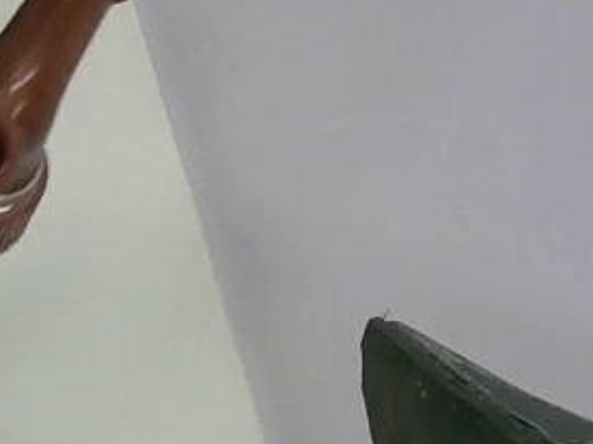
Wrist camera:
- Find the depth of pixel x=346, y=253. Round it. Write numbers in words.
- Seventy-seven centimetres.
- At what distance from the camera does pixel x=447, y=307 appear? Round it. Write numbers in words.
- Seventy-five centimetres.
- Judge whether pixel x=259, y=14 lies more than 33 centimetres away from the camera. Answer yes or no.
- Yes.
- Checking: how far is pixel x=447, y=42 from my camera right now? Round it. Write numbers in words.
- Seventy-three centimetres.
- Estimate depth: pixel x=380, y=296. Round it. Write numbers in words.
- Seventy-seven centimetres.
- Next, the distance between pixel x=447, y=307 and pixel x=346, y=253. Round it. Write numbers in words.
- Nine centimetres.
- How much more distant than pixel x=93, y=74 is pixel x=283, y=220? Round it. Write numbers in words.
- Eleven centimetres.
